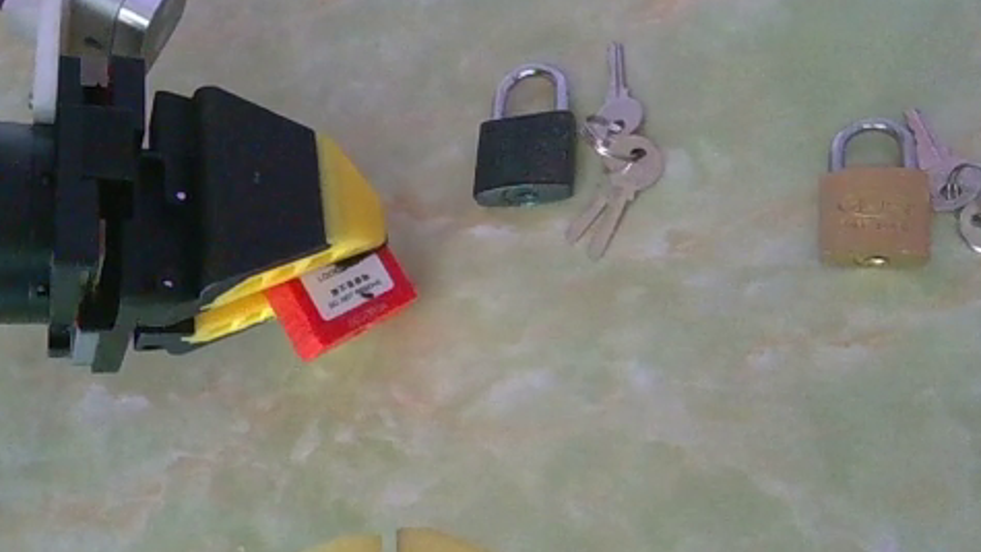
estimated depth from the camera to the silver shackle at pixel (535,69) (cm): 27.7
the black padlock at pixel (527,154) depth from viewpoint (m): 0.258
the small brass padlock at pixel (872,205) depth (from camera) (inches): 8.1
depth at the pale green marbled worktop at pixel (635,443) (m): 0.219
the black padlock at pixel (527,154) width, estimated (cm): 3.2
